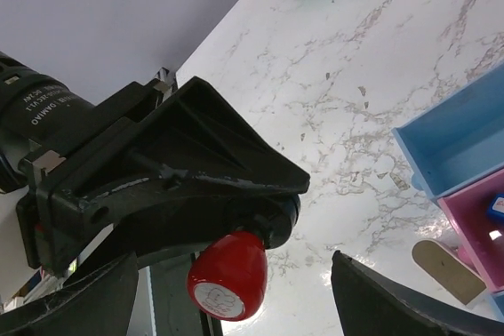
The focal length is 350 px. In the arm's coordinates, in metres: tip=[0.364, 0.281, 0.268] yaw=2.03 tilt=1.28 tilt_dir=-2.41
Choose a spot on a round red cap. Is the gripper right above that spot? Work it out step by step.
Round red cap: at (229, 274)
Going straight down, the gripper lands at: (234, 262)
Error right in the picture ≈ 0.000 m
Error up in the picture ≈ -0.005 m
Picture right, in the arm's axes = (cos(yaw), sin(yaw)) = (cos(2.03), sin(2.03)) = (-0.443, 0.896)
Picture up, in the arm's axes = (-sin(yaw), cos(yaw)) = (-0.896, -0.443)
Move = error right * picture right + error up * picture up = 0.000 * (-0.443, 0.896) + (-0.005) * (-0.896, -0.443) = (0.004, 0.002) m
New position = tip + move = (0.364, 0.281) + (0.004, 0.002) = (0.368, 0.283) m
Distance to move = sqrt(0.004^2 + 0.002^2) = 0.004 m
Lined up (within 0.02 m)? 0.004 < 0.02, so yes
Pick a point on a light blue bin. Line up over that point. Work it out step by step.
Light blue bin: at (463, 142)
Going straight down, the gripper lands at: (234, 262)
Error right in the picture ≈ 0.067 m
Error up in the picture ≈ 0.136 m
Picture right, in the arm's axes = (cos(yaw), sin(yaw)) = (cos(2.03), sin(2.03)) = (-0.443, 0.896)
Picture up, in the arm's axes = (-sin(yaw), cos(yaw)) = (-0.896, -0.443)
Move = error right * picture right + error up * picture up = 0.067 * (-0.443, 0.896) + 0.136 * (-0.896, -0.443) = (-0.152, 0.000) m
New position = tip + move = (0.364, 0.281) + (-0.152, 0.000) = (0.212, 0.281) m
Distance to move = sqrt((-0.152)^2 + 0.000^2) = 0.152 m
Lined up already (within 0.02 m)? 0.152 >= 0.02, so no
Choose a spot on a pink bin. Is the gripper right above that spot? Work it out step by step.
Pink bin: at (480, 233)
Going straight down, the gripper lands at: (234, 262)
Error right in the picture ≈ 0.066 m
Error up in the picture ≈ 0.045 m
Picture right, in the arm's axes = (cos(yaw), sin(yaw)) = (cos(2.03), sin(2.03)) = (-0.443, 0.896)
Picture up, in the arm's axes = (-sin(yaw), cos(yaw)) = (-0.896, -0.443)
Move = error right * picture right + error up * picture up = 0.066 * (-0.443, 0.896) + 0.045 * (-0.896, -0.443) = (-0.070, 0.039) m
New position = tip + move = (0.364, 0.281) + (-0.070, 0.039) = (0.294, 0.320) m
Distance to move = sqrt((-0.070)^2 + 0.039^2) = 0.080 m
Lined up (within 0.02 m)? 0.080 >= 0.02, so no
